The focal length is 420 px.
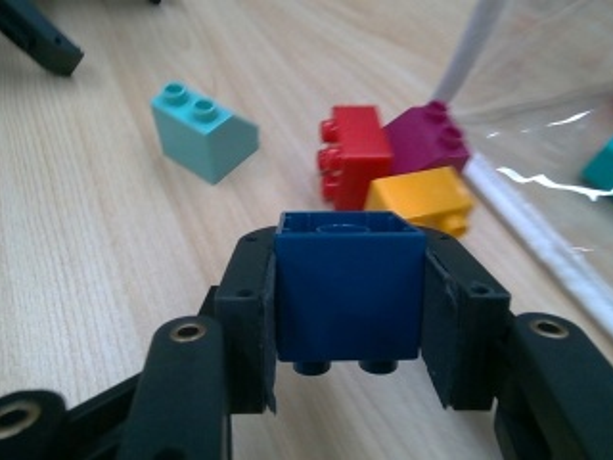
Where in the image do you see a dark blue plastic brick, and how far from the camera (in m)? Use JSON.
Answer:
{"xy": [349, 288], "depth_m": 0.085}

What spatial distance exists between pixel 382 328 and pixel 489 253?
0.10m

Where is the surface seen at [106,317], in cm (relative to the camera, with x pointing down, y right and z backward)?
(3.0, -6.8, -14.2)

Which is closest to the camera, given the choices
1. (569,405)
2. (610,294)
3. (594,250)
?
(569,405)

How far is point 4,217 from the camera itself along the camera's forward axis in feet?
0.54

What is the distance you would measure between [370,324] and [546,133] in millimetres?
188

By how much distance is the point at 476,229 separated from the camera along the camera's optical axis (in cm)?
17.7

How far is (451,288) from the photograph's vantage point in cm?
7.4

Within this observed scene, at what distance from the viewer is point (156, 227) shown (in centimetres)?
16.7

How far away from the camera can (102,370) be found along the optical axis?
0.432ft

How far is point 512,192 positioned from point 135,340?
16.2cm

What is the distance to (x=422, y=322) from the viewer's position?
0.09 metres

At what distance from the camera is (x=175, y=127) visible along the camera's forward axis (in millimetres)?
169

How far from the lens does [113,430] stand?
0.204 feet

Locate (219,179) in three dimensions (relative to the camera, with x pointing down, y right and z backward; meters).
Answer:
(-0.022, -0.038, -0.182)

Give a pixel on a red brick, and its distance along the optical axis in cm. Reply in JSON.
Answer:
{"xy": [355, 152], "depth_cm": 15.5}

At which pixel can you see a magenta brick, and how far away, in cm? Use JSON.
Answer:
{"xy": [426, 138], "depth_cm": 16.7}

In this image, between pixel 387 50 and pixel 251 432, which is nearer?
pixel 251 432

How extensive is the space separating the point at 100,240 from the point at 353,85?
15.4 cm

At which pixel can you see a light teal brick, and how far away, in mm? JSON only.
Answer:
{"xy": [200, 131], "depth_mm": 160}

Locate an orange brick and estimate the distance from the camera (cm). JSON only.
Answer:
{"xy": [422, 200], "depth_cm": 14.3}

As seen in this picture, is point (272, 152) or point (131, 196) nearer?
point (131, 196)
